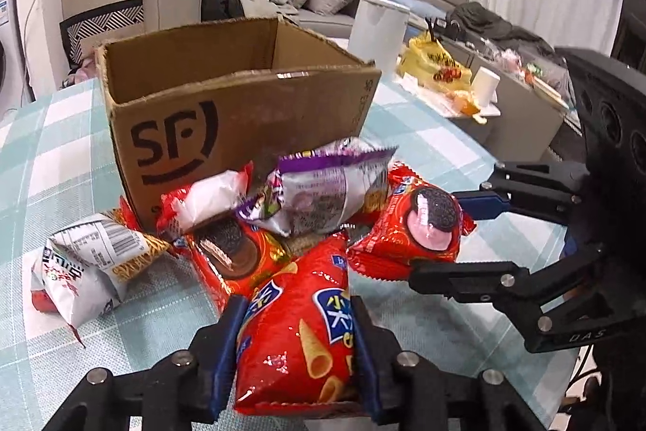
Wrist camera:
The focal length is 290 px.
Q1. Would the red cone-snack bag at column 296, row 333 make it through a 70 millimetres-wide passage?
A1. yes

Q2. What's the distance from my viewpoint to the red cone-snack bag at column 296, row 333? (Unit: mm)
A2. 89 millimetres

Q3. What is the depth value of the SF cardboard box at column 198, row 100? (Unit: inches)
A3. 8.0 inches

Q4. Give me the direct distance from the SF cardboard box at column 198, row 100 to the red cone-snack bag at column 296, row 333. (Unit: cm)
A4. 18.7 centimetres

